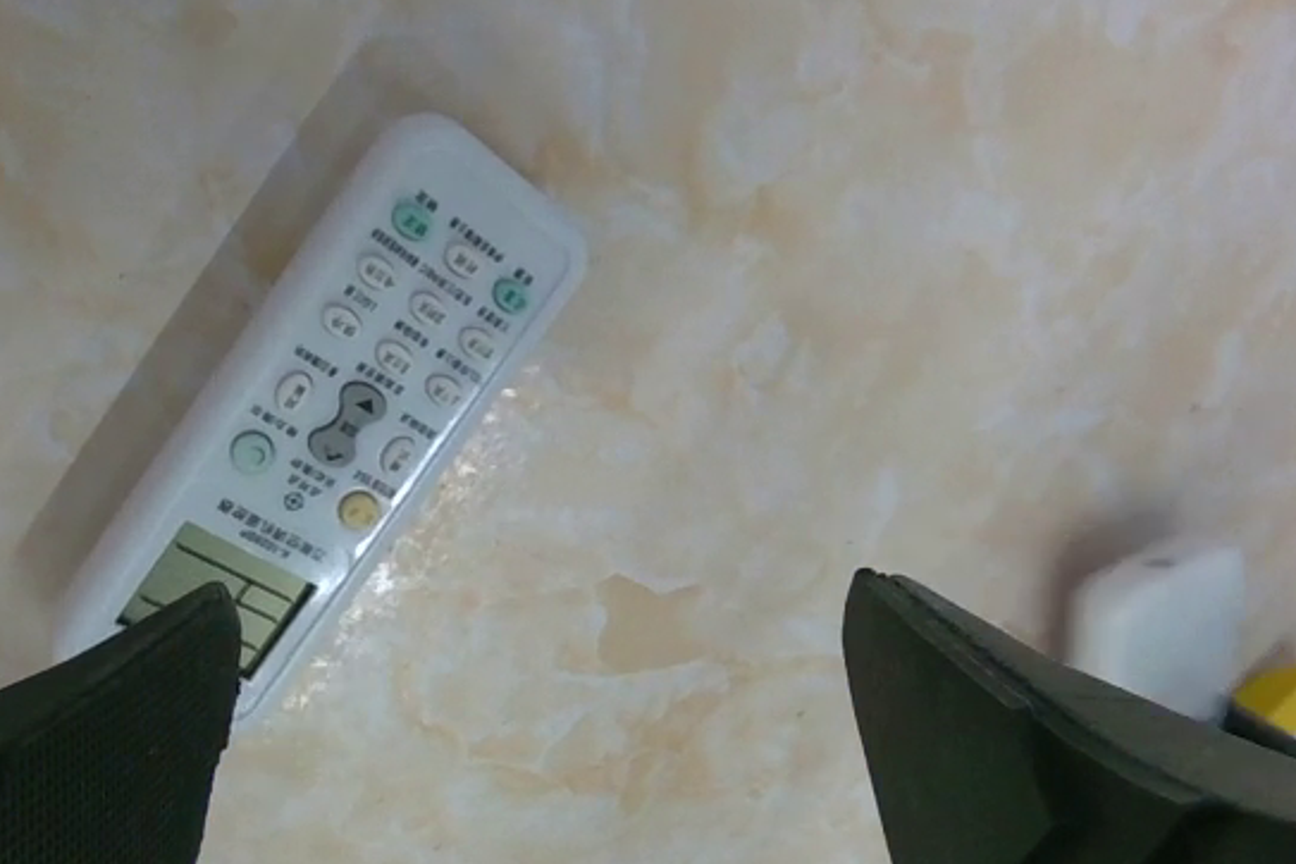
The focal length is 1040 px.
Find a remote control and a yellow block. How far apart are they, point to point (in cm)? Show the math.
Remote control: pixel (430, 278), depth ≈ 19.9 cm
Yellow block: pixel (1287, 693), depth ≈ 39.4 cm
Gap across the image ≈ 33.1 cm
Depth gap = 39.4 - 19.9 = 19.5 cm
Distance = √(gap across the image² + depth gap²) = √(33.1² + 19.5²) = 38.4 cm
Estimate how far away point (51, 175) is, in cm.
18.6
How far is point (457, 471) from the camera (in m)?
0.240
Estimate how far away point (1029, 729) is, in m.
0.099
